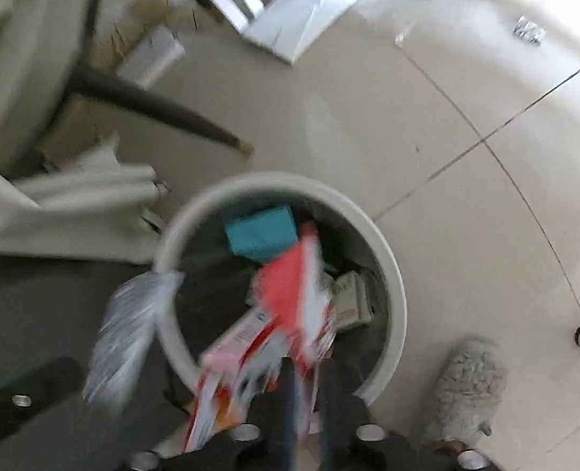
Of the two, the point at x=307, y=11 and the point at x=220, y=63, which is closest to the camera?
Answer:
point at x=307, y=11
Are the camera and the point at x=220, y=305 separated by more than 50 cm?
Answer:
No
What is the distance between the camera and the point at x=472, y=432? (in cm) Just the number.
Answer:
37.4
